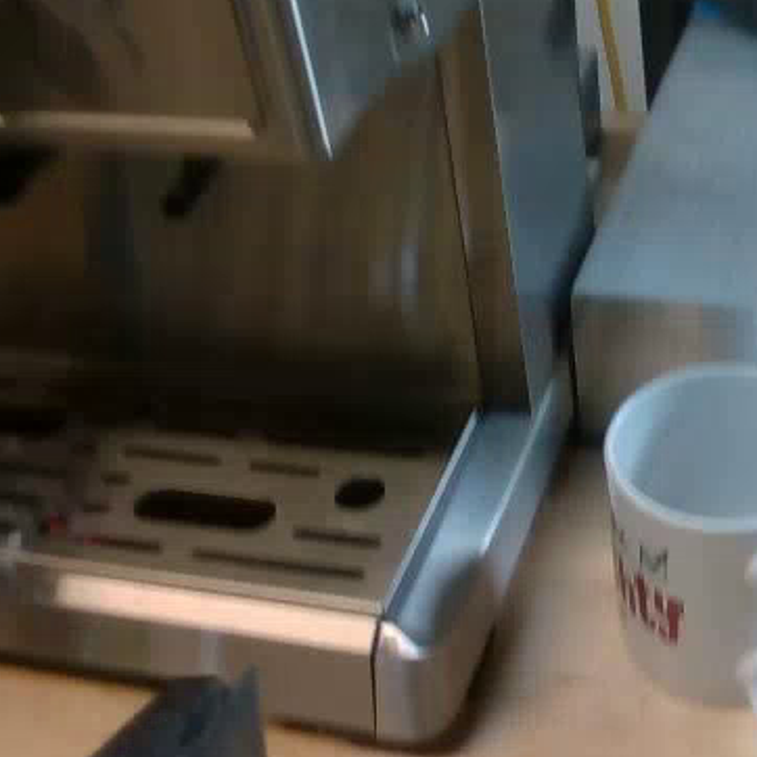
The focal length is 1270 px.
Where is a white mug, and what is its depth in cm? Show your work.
Position in the image: (726, 459)
Opposite edges: (719, 704), (734, 365)
Size in pixels = √((734 - 719)² + (704 - 365)²) = 339 px
True size ≈ 11.8 cm
Distance = focal length × true size / size in pixels = 1270 × 11.8 / 339 = 44.2 cm
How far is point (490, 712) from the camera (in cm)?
45.9
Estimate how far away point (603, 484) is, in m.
0.542
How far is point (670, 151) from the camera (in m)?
0.588
